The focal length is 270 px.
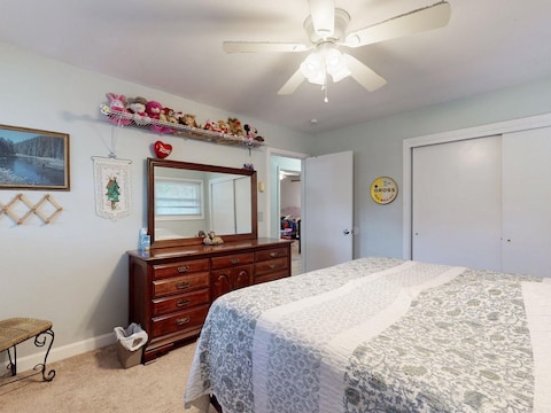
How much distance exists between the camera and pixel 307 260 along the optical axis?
4.27 metres

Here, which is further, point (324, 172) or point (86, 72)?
point (324, 172)

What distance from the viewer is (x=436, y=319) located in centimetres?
117

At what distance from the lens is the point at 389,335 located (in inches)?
40.0

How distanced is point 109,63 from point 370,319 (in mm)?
2585

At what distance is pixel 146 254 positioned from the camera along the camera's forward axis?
228 centimetres

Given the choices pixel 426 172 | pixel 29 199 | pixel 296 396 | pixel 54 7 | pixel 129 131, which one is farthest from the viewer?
pixel 426 172

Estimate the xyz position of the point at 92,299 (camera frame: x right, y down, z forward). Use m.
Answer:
(-1.58, 0.80, 2.27)

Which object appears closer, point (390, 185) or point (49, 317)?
point (49, 317)

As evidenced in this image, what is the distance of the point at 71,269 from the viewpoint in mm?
2157

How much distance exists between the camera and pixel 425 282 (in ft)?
5.51

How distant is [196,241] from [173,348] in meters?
1.03

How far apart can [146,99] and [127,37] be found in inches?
30.2

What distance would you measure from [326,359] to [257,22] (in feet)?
6.11

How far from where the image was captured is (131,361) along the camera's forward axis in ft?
6.57

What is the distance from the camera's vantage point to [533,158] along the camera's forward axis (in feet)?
8.62

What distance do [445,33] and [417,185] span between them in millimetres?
1837

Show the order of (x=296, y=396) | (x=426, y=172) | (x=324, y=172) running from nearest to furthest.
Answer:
(x=296, y=396)
(x=426, y=172)
(x=324, y=172)

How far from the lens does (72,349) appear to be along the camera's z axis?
2.15m

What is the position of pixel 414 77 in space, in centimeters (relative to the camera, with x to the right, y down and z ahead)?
(124, -115, 247)

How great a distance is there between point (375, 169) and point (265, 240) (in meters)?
1.75

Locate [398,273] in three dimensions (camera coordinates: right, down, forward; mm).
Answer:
(832, 455, 1873)
